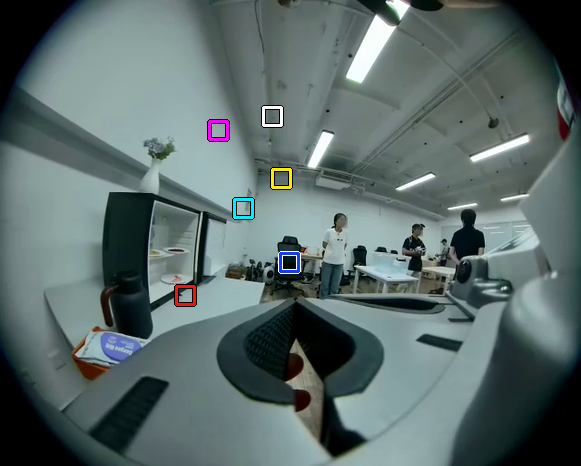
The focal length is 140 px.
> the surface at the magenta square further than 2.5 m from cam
No.
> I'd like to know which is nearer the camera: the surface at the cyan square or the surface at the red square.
The surface at the red square.
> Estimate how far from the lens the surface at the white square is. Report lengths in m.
Approximately 2.02 m.
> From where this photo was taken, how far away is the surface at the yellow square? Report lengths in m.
Approximately 4.20 m.
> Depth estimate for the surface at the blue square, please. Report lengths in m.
Approximately 2.81 m.
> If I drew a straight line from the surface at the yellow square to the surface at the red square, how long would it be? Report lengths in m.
Approximately 4.13 m.
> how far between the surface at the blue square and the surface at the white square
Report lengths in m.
Approximately 2.85 m.
